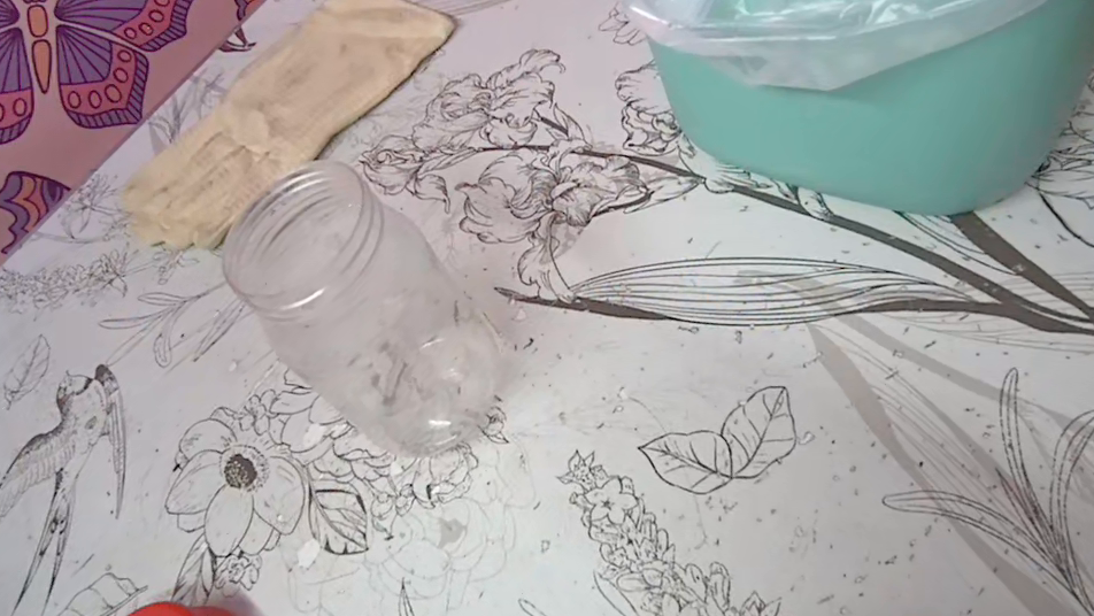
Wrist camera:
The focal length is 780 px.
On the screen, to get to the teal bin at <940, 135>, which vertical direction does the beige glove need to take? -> down
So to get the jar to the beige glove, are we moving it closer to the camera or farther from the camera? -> farther
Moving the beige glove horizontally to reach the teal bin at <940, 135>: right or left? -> right
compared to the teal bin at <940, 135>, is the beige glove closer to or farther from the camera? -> farther
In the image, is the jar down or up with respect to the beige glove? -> down
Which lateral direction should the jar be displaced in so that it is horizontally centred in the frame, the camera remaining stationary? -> right
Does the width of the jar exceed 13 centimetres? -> no
